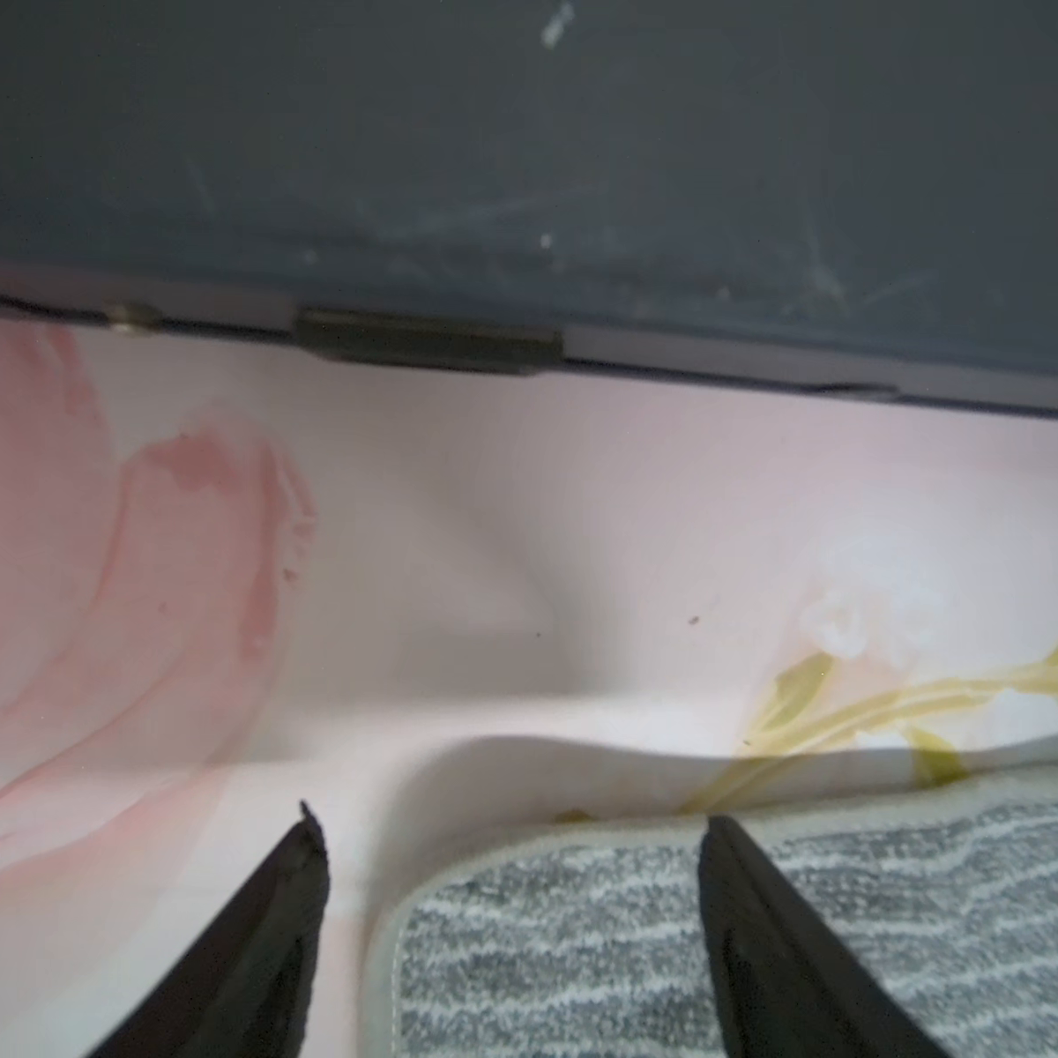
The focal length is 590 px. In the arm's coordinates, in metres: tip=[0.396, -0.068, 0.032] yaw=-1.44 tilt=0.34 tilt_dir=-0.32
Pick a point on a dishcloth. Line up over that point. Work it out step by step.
Dishcloth: pixel (960, 916)
Where the gripper would land: (498, 767)
Error right in the image ≈ 0.112 m
Error up in the image ≈ -0.047 m
Image right, in the arm's axes = (cos(yaw), sin(yaw)) = (cos(-1.44), sin(-1.44)) = (0.130, -0.991)
Image up, in the arm's axes = (-sin(yaw), cos(yaw)) = (0.991, 0.130)
Move = error right × image right + error up × image up = 0.112 × (0.130, -0.991) + (-0.047) × (0.991, 0.130) = (-0.032, -0.117) m
Goal = tip + move = (0.396, -0.068) + (-0.032, -0.117) = (0.364, -0.185) m
Length of the move = √((-0.032)² + (-0.117)²) = 0.121 m
Already lined up (within 0.02 m)? 0.121 ≥ 0.02, so no
